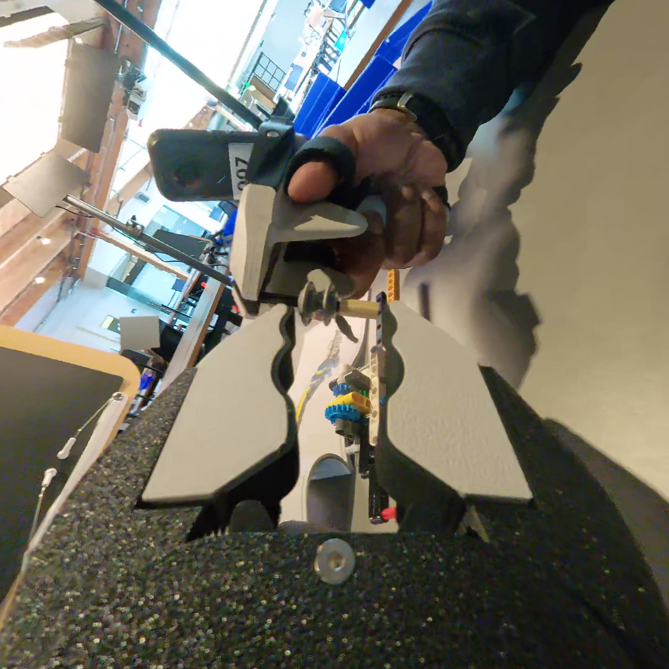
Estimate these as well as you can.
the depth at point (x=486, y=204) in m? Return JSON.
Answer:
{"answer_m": 0.274}
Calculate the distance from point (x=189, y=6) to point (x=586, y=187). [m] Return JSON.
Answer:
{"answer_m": 6.427}
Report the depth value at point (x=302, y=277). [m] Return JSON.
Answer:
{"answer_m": 0.189}
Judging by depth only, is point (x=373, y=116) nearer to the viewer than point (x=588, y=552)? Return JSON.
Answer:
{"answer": false}
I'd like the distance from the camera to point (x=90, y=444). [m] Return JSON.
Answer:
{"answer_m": 0.446}
